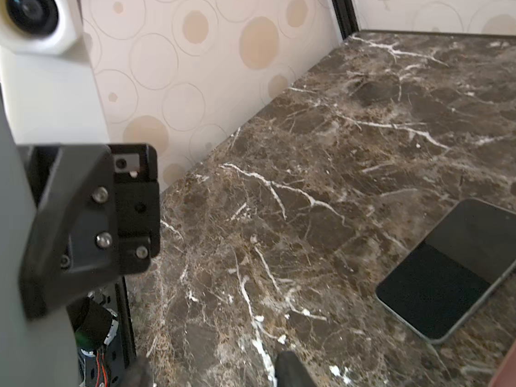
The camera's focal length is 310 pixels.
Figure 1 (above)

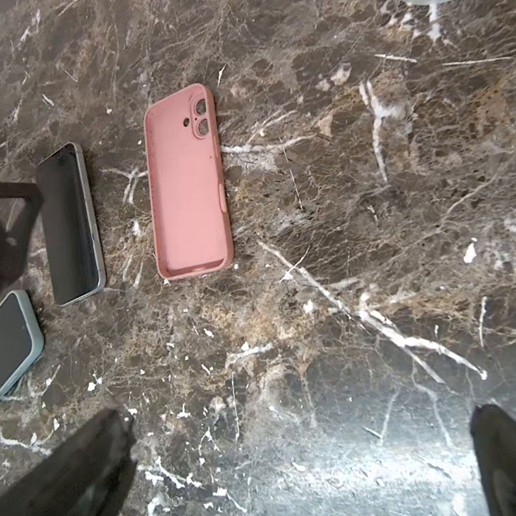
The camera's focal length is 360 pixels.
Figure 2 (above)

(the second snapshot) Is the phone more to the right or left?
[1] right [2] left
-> 2
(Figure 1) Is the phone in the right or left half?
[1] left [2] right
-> 2
